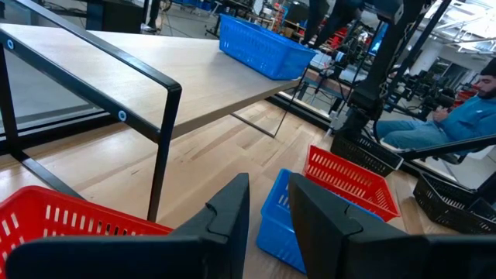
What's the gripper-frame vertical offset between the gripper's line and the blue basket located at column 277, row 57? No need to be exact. 5 cm up.
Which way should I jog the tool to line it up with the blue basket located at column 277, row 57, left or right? Right.
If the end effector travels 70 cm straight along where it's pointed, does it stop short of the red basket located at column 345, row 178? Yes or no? No.
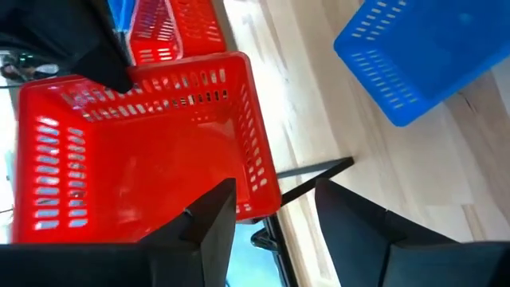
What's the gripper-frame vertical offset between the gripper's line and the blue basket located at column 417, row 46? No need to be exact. 6 cm up.
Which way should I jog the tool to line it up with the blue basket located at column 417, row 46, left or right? Right.
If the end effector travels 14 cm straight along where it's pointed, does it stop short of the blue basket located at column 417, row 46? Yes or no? Yes.
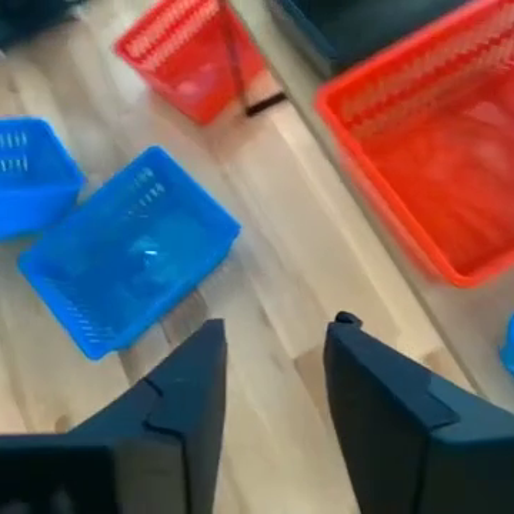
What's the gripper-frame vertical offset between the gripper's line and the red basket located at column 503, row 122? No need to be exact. 4 cm up.
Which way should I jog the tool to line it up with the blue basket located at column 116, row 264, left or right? Left.
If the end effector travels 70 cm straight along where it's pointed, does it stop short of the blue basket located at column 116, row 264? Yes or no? No.
